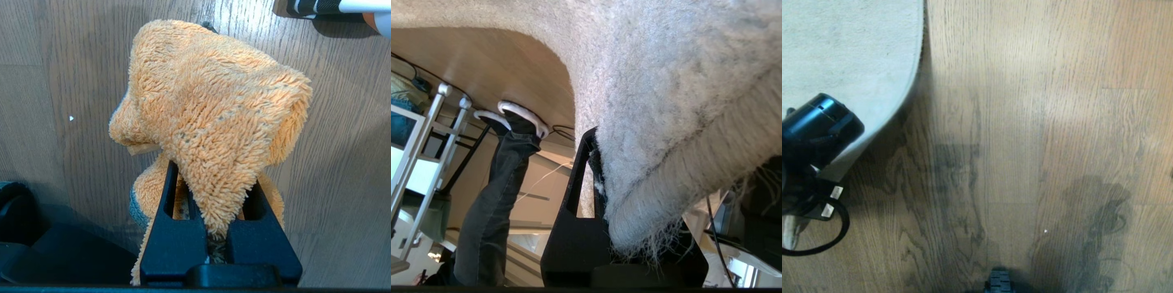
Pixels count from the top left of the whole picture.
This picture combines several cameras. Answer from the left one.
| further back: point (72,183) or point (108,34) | Point (72,183). |
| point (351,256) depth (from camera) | 546 millimetres. |
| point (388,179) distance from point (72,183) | 559 millimetres. |
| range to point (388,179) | 474 millimetres. |
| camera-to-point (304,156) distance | 450 millimetres. |
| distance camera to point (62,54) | 379 millimetres. |
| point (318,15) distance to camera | 335 millimetres. |
